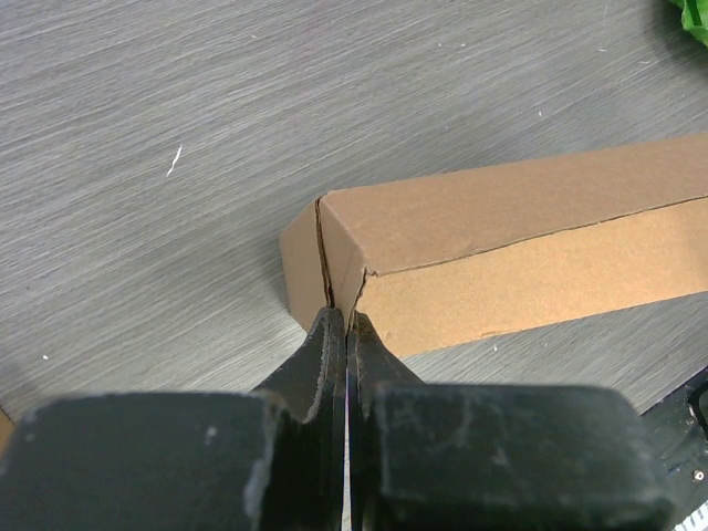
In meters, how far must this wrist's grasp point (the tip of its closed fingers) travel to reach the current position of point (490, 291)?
0.057

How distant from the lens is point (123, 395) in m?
0.034

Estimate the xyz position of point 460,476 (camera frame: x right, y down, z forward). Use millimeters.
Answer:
(7, 15, 30)

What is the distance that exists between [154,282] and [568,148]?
0.364m

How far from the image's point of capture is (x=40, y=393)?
28.6 cm

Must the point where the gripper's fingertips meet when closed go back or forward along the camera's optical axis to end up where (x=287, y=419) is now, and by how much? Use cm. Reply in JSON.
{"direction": "back", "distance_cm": 10.9}

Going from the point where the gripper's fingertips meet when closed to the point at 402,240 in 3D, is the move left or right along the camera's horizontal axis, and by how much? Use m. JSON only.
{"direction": "right", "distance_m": 0.018}

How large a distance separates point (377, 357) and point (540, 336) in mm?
321

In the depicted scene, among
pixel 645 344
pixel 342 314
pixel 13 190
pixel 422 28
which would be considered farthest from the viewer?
pixel 645 344

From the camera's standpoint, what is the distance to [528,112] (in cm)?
38.1

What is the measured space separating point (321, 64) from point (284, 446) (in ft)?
1.139

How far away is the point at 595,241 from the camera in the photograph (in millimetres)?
167

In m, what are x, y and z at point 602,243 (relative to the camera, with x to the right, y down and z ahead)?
(0.096, -0.009, 0.168)

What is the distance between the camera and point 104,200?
0.299 meters

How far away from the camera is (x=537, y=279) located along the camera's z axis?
6.56 inches

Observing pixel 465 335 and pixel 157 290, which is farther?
pixel 157 290

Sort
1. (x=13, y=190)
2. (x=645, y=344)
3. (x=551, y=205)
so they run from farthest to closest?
(x=645, y=344)
(x=13, y=190)
(x=551, y=205)

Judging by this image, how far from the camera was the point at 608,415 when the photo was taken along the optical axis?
0.109ft

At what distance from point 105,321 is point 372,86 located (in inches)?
10.44

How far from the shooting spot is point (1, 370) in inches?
11.08

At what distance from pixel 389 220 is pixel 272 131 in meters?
0.217

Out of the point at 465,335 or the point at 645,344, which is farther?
the point at 645,344

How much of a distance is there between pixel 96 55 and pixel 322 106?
162 mm

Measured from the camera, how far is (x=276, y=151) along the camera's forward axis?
32.8cm

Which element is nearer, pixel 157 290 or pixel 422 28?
pixel 157 290

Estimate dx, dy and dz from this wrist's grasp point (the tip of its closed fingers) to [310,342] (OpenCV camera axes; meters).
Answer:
(-0.008, 0.001, -0.040)

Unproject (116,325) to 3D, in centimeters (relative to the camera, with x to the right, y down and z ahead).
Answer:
(-16.5, 4.0, 29.8)
